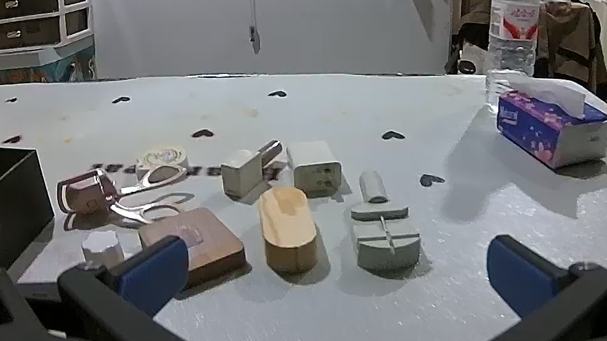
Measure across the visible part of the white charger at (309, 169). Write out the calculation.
Actual size ≈ 4.4 cm
Edges: (292, 171), (341, 166)
Apparent size = √((341 − 292)² + (171 − 166)²) = 49 px
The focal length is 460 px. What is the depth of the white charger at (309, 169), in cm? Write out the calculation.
Depth = focal length × actual size / apparent size = 460 × 4.4 / 49 = 41.3 cm
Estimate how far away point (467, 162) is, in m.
0.476
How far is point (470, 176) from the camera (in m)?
0.445
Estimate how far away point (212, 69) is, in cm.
135.2
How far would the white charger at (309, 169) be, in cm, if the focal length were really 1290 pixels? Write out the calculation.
Depth = focal length × actual size / apparent size = 1290 × 4.4 / 49 = 115.8 cm
